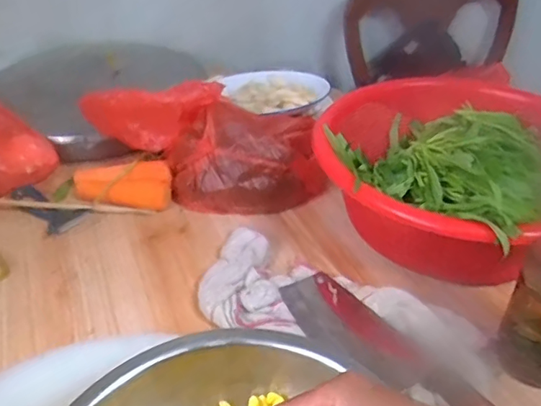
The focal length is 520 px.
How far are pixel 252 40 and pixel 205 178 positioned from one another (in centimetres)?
66.2

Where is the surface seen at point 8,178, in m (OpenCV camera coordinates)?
(-0.390, -0.036, 0.785)

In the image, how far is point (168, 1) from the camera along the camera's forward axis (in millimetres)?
1209

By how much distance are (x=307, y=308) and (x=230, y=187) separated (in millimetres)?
228

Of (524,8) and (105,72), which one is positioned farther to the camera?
(524,8)

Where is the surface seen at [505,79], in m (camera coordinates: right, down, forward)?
(0.507, -0.267, 1.123)

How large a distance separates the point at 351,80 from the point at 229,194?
2.185 feet

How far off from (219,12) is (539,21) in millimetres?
752

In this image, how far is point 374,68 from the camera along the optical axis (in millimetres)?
1241

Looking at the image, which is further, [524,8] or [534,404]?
[524,8]

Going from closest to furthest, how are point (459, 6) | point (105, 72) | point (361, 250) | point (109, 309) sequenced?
point (109, 309) → point (361, 250) → point (105, 72) → point (459, 6)

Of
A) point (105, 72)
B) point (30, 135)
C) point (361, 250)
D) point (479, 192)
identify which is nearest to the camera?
point (479, 192)

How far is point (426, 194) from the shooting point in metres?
0.569

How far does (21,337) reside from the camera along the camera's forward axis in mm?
585

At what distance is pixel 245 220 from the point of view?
0.738 meters

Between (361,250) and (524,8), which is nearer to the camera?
(361,250)

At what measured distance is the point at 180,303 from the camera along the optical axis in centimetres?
61.8

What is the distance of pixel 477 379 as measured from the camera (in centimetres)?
50.6

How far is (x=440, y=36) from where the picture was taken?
46.69 inches

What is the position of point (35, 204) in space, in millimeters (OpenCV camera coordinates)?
(-346, 2, 776)

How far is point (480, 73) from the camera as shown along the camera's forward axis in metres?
1.150

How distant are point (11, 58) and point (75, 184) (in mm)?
552

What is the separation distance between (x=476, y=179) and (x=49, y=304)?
503 millimetres
